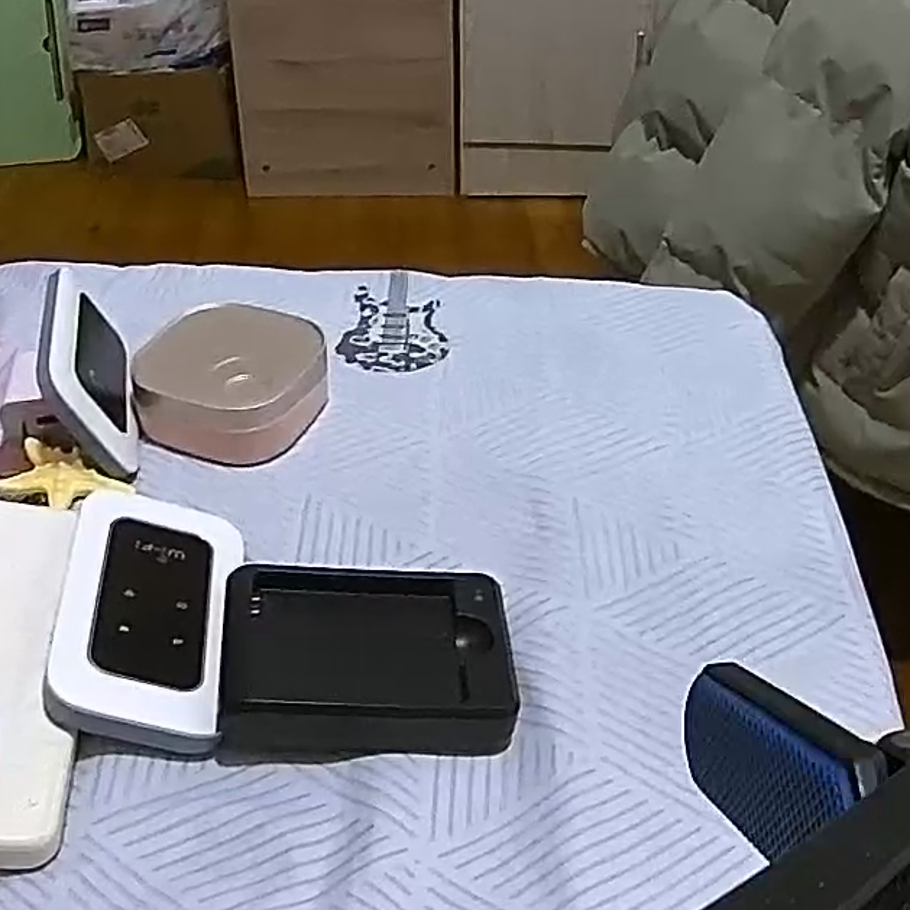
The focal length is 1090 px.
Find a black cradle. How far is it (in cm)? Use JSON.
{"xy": [373, 660], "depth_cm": 32.3}
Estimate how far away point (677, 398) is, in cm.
45.3
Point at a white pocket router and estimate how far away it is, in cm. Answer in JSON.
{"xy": [148, 618], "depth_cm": 33.4}
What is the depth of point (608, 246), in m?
1.161
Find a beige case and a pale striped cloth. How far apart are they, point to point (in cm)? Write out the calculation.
Beige case: pixel (229, 381), depth ~ 42.6 cm
Pale striped cloth: pixel (567, 530), depth ~ 39.1 cm
Difference in the image plane ~ 13.9 cm
Depth difference = 42.6 - 39.1 = 3.5 cm
Total distance = sqrt(difference in the image plane**2 + depth difference**2) = sqrt(13.9**2 + 3.5**2) = 14.3 cm
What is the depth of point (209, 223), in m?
2.174
